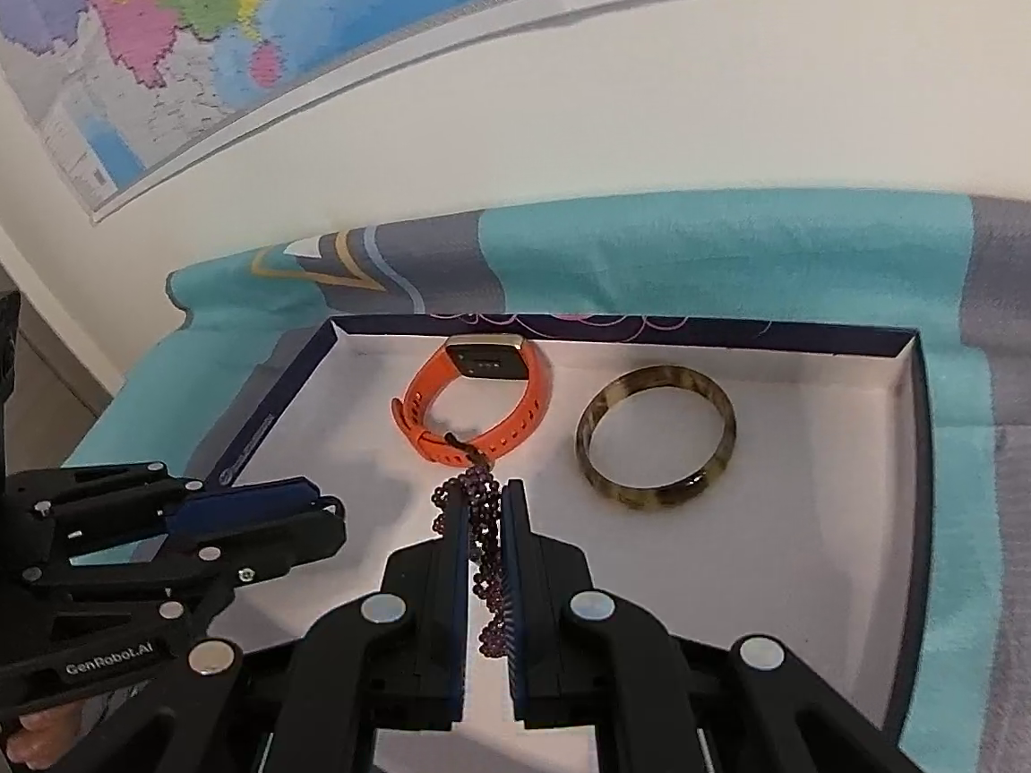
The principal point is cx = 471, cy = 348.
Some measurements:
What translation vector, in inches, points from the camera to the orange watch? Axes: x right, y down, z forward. (0.0, -0.2, 10.0)
